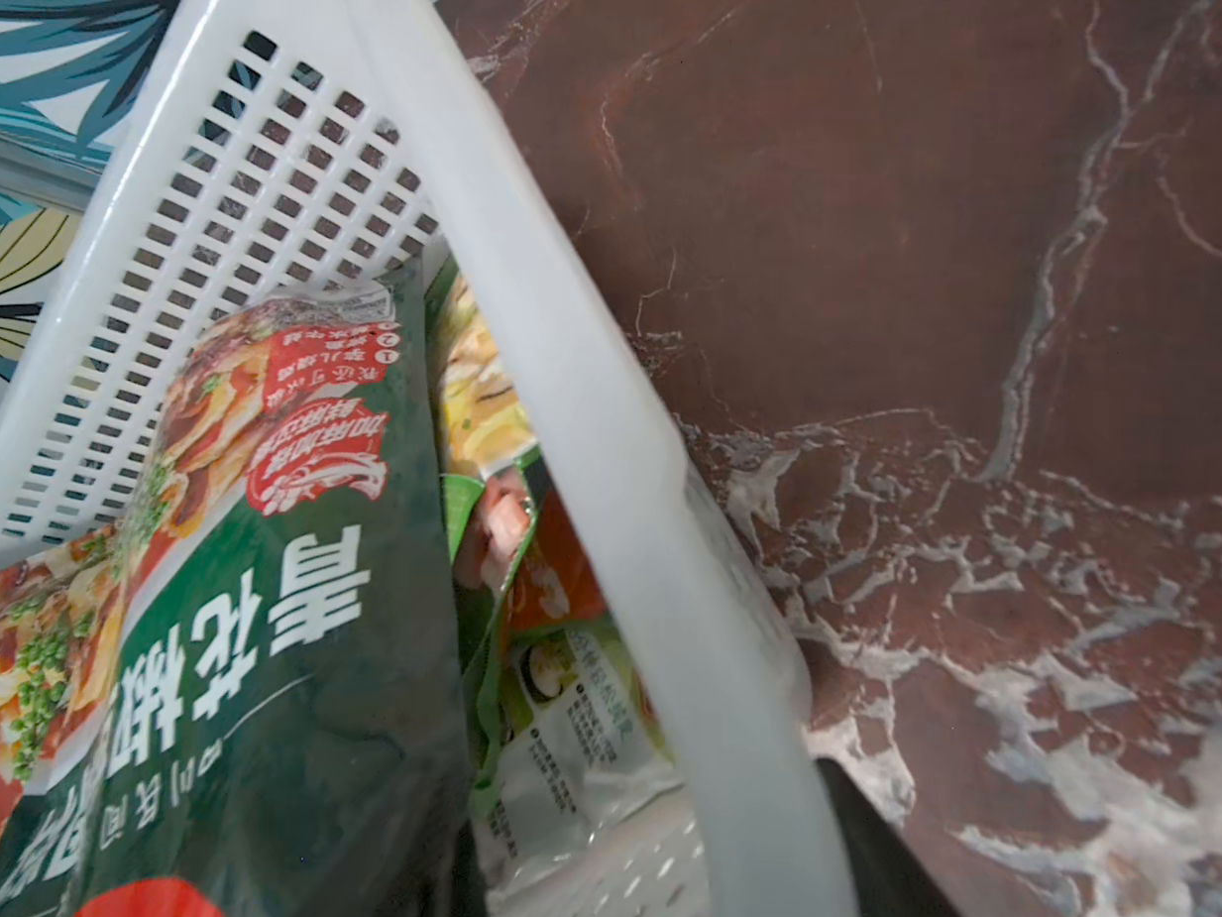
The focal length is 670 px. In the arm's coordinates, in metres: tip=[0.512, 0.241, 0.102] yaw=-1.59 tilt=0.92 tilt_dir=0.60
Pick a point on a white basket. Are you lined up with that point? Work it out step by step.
White basket: at (267, 182)
Spot straight below the gripper: (832, 710)
Error right in the image ≈ -0.152 m
Error up in the image ≈ 0.147 m
Image right, in the arm's axes = (cos(yaw), sin(yaw)) = (cos(-1.59), sin(-1.59)) = (-0.019, -1.000)
Image up, in the arm's axes = (-sin(yaw), cos(yaw)) = (1.000, -0.019)
Move = error right × image right + error up × image up = -0.152 × (-0.019, -1.000) + 0.147 × (1.000, -0.019) = (0.150, 0.149) m
Goal = tip + move = (0.512, 0.241) + (0.150, 0.149) = (0.662, 0.390) m
Distance to move = √(0.150² + 0.149²) = 0.211 m
Lined up (within 0.02 m)? 0.211 ≥ 0.02, so no
